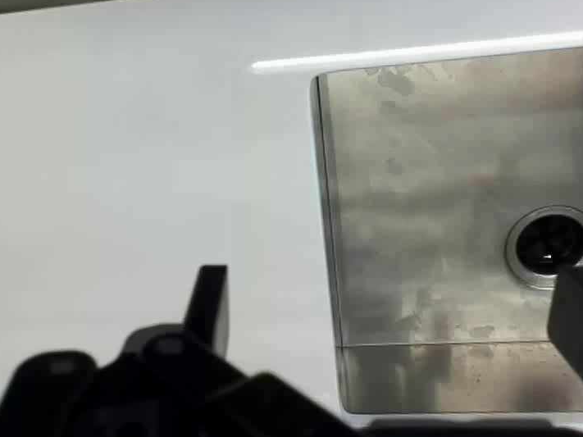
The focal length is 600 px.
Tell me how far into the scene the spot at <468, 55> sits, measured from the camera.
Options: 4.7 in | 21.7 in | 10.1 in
21.7 in

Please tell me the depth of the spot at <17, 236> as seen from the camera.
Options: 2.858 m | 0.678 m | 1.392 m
0.678 m

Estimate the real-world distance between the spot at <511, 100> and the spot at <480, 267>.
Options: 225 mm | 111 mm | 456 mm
225 mm

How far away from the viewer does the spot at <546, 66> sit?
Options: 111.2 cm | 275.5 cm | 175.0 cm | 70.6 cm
70.6 cm

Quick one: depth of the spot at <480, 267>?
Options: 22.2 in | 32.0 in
32.0 in

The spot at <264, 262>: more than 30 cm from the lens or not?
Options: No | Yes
Yes

